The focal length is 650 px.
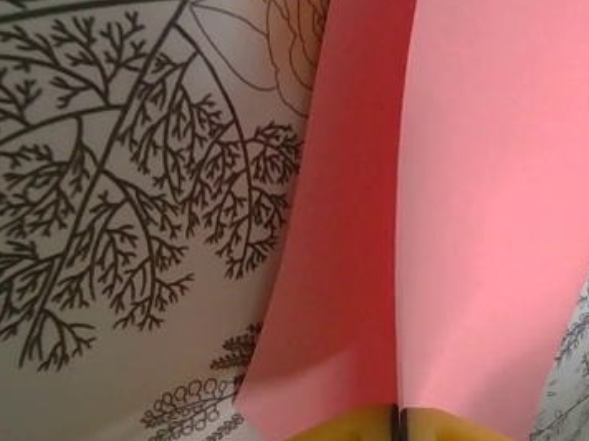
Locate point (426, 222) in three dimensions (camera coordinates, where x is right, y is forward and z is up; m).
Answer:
(0.022, 0.105, 0.000)

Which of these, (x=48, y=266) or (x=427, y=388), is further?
(x=427, y=388)

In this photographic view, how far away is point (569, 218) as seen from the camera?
141mm

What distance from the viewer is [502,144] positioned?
0.112m

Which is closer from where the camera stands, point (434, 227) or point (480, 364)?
point (434, 227)

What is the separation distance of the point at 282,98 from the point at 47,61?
30 mm

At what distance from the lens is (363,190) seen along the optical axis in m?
0.095

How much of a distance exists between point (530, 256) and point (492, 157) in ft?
0.110

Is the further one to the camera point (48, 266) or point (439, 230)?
point (439, 230)

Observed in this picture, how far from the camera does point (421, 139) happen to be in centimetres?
9.7

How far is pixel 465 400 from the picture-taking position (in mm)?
135

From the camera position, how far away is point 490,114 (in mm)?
107

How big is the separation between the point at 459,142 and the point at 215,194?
0.042 m

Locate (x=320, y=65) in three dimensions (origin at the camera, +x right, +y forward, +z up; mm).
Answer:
(4, 89, 22)

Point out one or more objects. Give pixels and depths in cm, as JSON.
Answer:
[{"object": "pink paper", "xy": [513, 137], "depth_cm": 11.4}]

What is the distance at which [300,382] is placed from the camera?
0.106m

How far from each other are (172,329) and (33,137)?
33mm

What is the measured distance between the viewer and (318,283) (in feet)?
0.328
